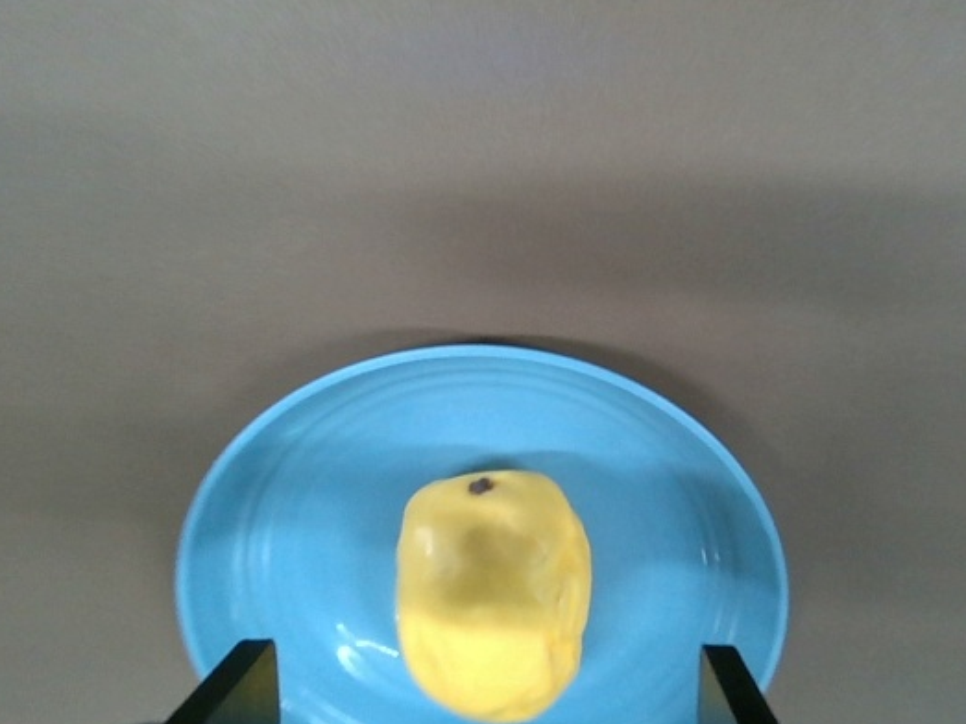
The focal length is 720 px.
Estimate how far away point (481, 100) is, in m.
0.195
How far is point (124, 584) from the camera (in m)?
0.256
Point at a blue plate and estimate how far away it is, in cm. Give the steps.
Location: (289, 542)
Edges: (178, 589), (785, 589)
Apparent span = 785 − 178 = 607 px
Physical span ≈ 19.5 cm
Depth = focal length × physical span ÷ apparent span = 720 × 19.5 ÷ 607 = 23.1 cm
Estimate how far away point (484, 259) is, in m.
0.211
